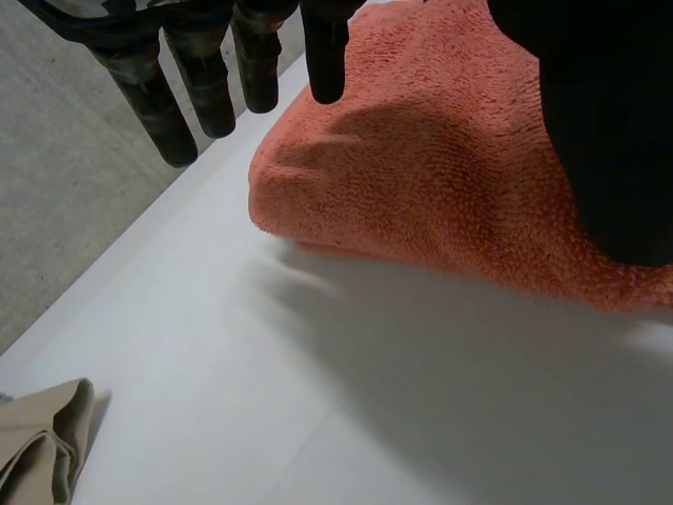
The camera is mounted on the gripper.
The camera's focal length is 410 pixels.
Question: depth from camera for the beige garment near column 37, row 447
Tell me briefly.
Answer: It's 20.6 cm away.

Question: How far off is point column 143, row 446 from whoever took this picture? Tell me briefly.
Answer: Around 20.1 cm.

Question: i need the depth for point column 563, row 347
Tell me briefly.
Answer: It's roughly 13.6 cm from the lens.

Question: point column 534, row 399 further than 25 cm from cam
Answer: No.

Question: For the log: distance between point column 64, row 138 and the beige garment near column 37, row 447? Tell me briefly.
Answer: Estimated: 46.1 cm.

